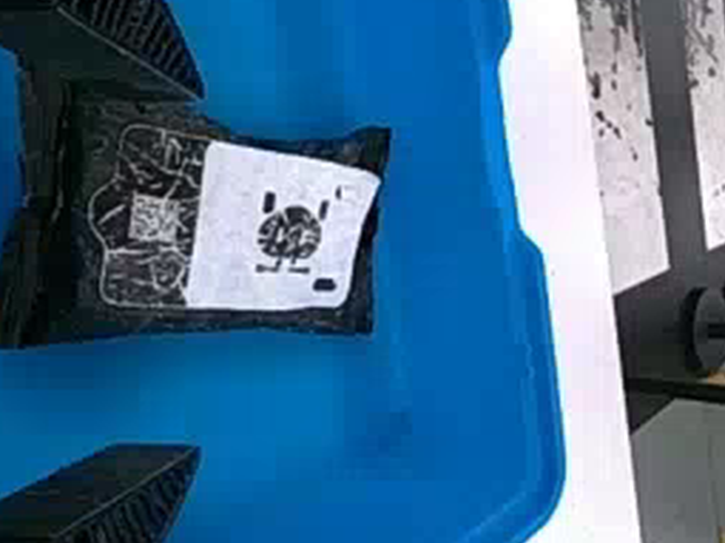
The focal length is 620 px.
<question>Depth to the spot at pixel <541, 143>, please. Use inches.</question>
<answer>About 14.6 in</answer>
<question>If you measured straight from the spot at pixel <706, 277> to the spot at pixel <584, 177> with a ruler, what would you get? Use inches.</question>
<answer>About 85.7 in</answer>
<question>Is the spot at pixel <484, 476> at less than 18 in from the camera? Yes or no?</question>
<answer>Yes</answer>
